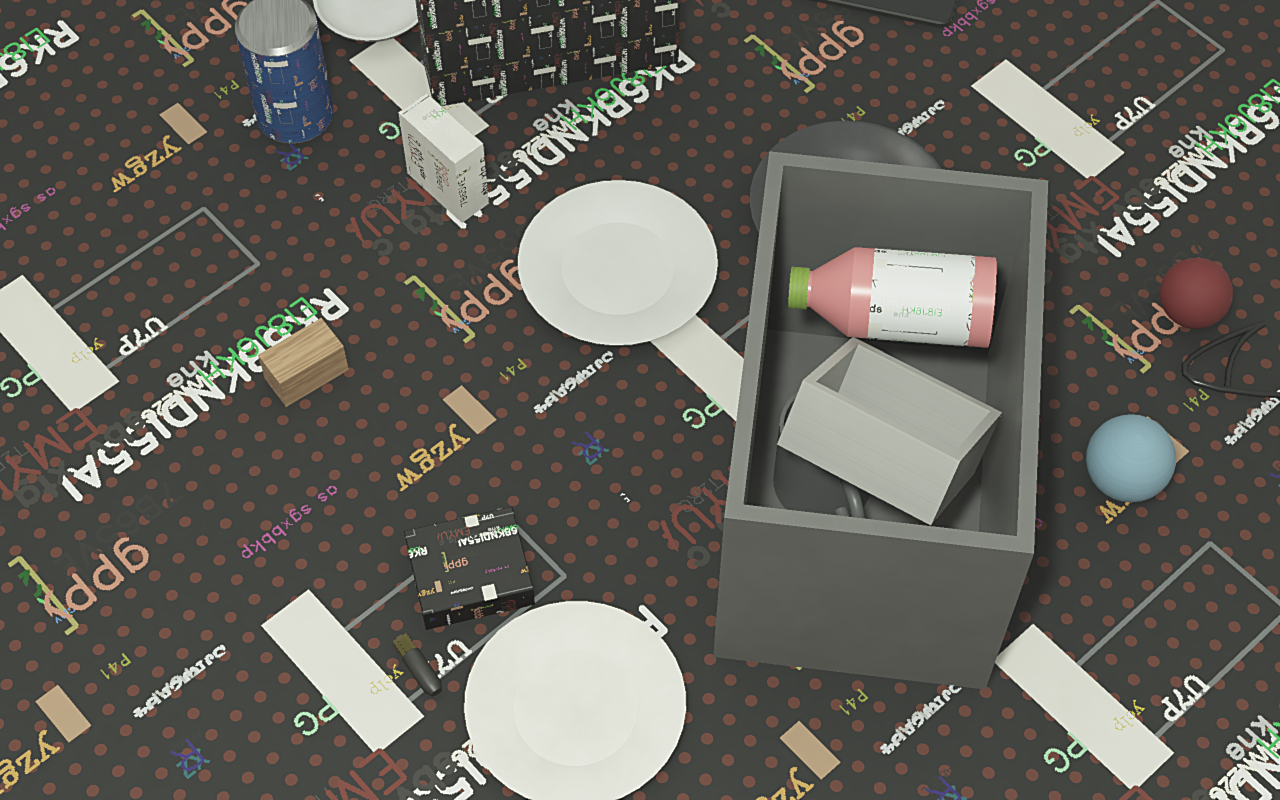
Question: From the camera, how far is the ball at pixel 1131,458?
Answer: 159cm.

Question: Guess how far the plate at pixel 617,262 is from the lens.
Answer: 175cm.

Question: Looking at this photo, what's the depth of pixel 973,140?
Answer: 182cm.

